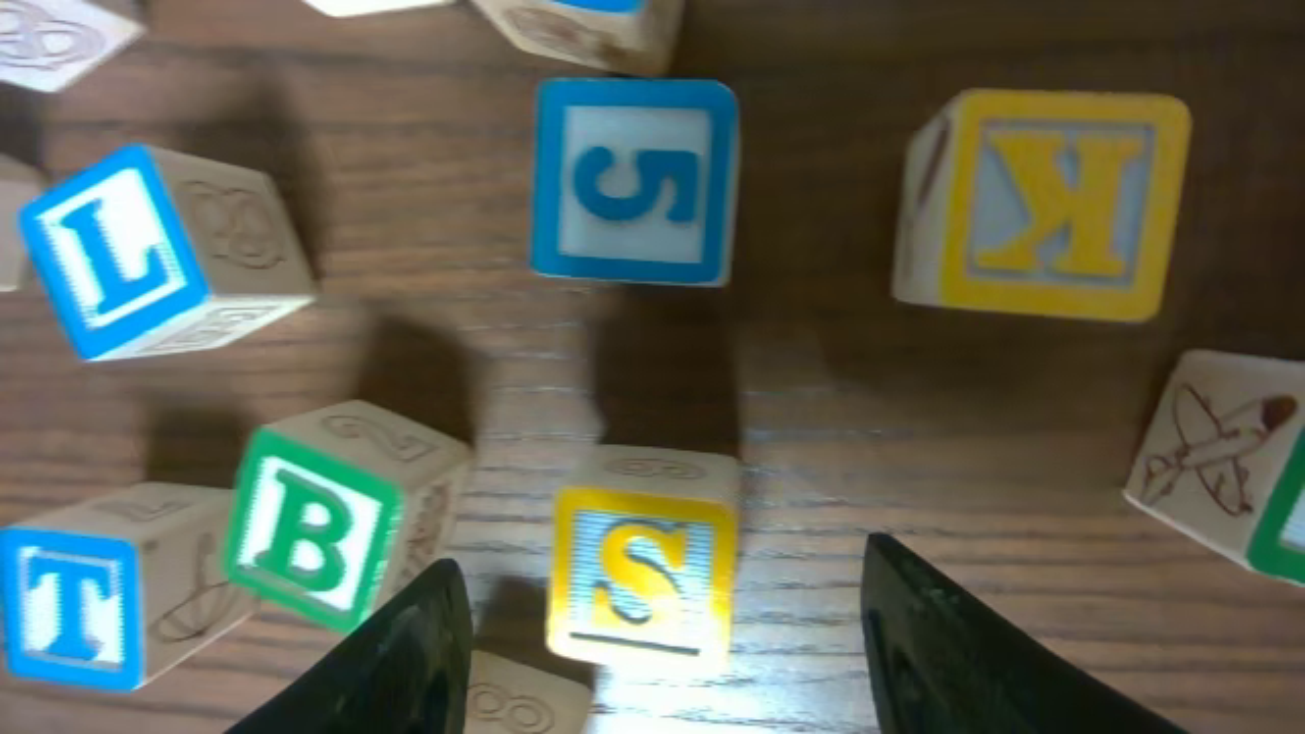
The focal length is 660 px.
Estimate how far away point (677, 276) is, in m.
0.101
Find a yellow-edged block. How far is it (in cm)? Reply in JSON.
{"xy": [641, 592], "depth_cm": 10.8}
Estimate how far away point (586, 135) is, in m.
0.101
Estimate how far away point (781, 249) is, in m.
0.128
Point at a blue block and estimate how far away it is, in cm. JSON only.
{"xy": [637, 166], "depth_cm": 10.0}
